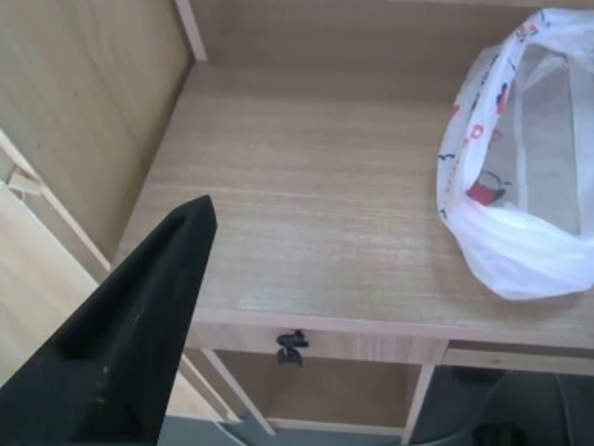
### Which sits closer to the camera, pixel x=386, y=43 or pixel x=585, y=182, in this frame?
Pixel x=585, y=182

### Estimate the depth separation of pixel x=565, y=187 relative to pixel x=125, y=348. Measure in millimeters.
Approx. 387 mm

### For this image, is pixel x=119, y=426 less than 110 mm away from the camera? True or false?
True

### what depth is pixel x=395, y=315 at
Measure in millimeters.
Approx. 421 mm

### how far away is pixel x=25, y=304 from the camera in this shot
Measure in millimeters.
Approx. 617 mm

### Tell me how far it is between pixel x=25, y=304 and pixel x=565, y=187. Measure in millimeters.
Approx. 594 mm

